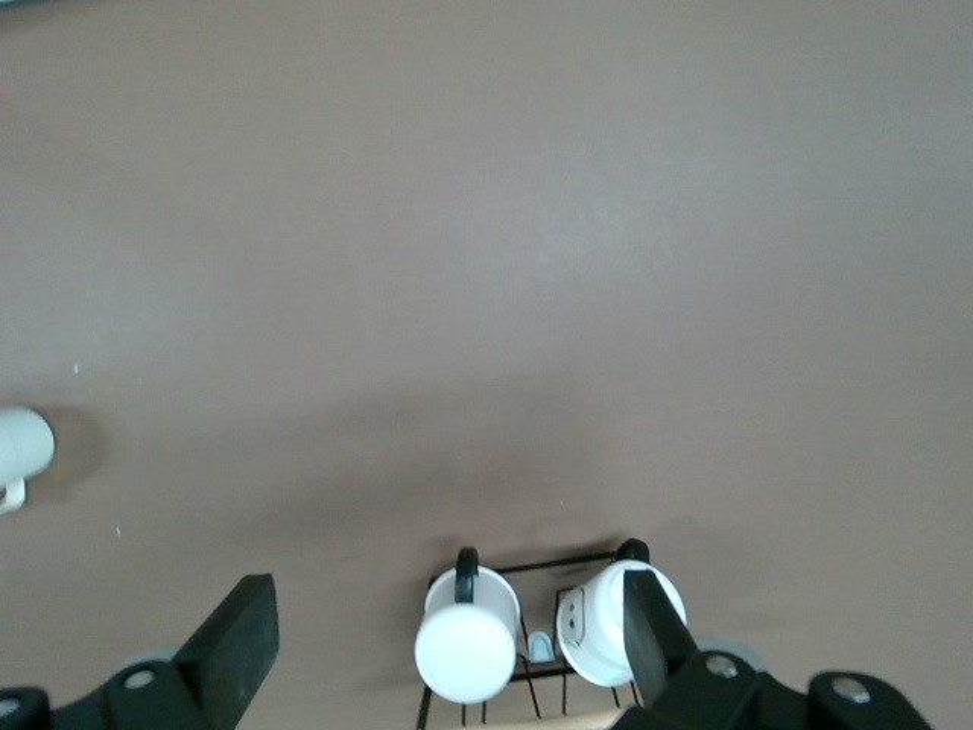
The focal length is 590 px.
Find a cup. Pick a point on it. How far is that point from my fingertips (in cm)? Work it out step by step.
Where the fingertips would meet: at (451, 581), depth: about 16.4 cm
Cup: at (467, 631), depth: about 49.4 cm
Forward = object depth - fingertip depth = 49.4 - 16.4 = 33.0 cm
Right of the fingertips: about -0.8 cm
Down from the fingertips: about 16.3 cm
Distance = sqrt(forward^2 + right^2 + down^2) = sqrt(33.0^2 + (-0.8)^2 + 16.3^2) = 36.8 cm
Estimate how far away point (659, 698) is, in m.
0.096
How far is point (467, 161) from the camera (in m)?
0.591
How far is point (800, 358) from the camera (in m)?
0.610
